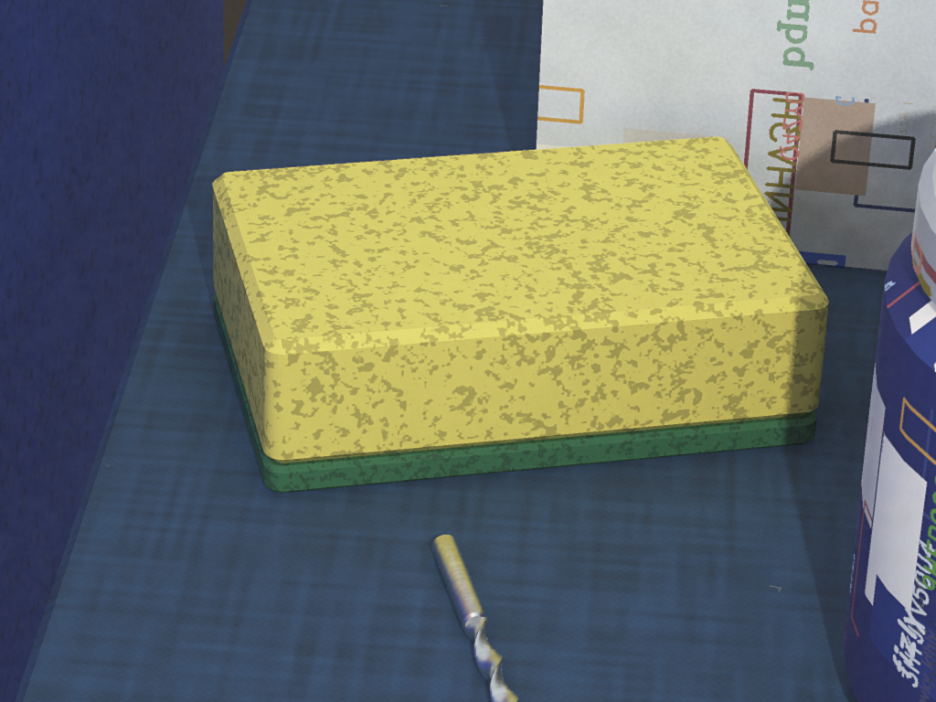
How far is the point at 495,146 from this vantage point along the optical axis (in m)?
0.719

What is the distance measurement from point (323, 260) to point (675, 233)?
2.74 inches

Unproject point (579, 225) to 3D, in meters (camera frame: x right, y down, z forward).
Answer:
(0.022, -0.025, 0.620)

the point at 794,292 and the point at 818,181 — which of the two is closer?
the point at 794,292

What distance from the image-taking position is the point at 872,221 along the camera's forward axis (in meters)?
0.669

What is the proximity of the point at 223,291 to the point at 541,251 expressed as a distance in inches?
2.61

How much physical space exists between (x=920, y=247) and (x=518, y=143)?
9.17 inches

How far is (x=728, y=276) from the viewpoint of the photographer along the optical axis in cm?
60.4

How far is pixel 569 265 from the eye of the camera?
1.988 feet

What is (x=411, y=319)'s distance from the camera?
587 millimetres

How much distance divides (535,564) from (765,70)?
0.133 m

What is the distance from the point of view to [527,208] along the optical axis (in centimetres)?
62.5

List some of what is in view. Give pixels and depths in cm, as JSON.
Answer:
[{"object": "sponge", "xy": [512, 313], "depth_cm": 59.0}]

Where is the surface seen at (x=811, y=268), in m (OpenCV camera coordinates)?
(0.073, -0.018, 0.676)

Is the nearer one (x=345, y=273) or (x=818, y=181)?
(x=345, y=273)

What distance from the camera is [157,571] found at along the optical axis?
57.2 centimetres

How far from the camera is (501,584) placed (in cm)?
57.2

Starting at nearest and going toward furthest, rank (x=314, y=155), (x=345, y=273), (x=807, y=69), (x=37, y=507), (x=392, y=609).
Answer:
(x=392, y=609), (x=345, y=273), (x=807, y=69), (x=314, y=155), (x=37, y=507)
